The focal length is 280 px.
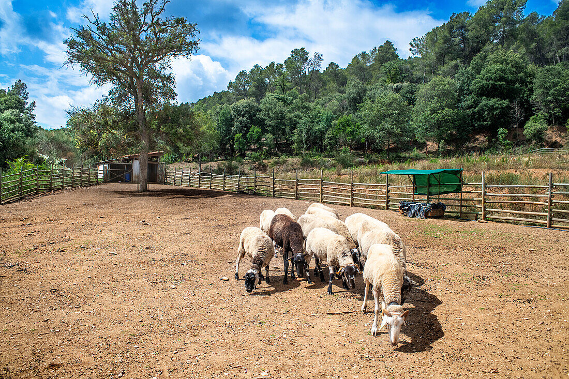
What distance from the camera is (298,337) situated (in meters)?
4.00

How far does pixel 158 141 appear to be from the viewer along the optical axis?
23531mm

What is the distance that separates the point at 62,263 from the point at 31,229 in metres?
4.48

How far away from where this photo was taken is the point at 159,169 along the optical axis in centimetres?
3375

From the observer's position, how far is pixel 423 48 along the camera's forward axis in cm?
7062

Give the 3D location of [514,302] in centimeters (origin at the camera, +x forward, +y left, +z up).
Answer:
(467, -377, -186)

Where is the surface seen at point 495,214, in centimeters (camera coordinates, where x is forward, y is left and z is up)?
(1211, -897, -106)

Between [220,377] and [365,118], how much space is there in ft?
156

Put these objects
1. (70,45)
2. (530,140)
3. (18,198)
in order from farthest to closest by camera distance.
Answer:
(530,140)
(70,45)
(18,198)

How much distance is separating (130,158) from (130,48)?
16077 mm

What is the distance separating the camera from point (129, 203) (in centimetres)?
1614

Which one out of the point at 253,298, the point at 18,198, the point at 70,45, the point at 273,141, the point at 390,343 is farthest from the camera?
the point at 273,141

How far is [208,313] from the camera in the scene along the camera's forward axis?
4.70 m

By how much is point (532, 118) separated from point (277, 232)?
47.7 m

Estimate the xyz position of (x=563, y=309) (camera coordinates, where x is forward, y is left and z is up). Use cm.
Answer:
(434, -425, -183)

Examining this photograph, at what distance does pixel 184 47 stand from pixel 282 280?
2171 centimetres

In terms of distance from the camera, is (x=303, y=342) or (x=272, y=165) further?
(x=272, y=165)

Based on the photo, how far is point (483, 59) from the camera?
49.3 metres

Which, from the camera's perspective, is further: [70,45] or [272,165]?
[272,165]

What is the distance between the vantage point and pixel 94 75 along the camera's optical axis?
2080cm

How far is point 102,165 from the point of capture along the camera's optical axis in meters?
35.8

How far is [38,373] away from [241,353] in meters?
2.29
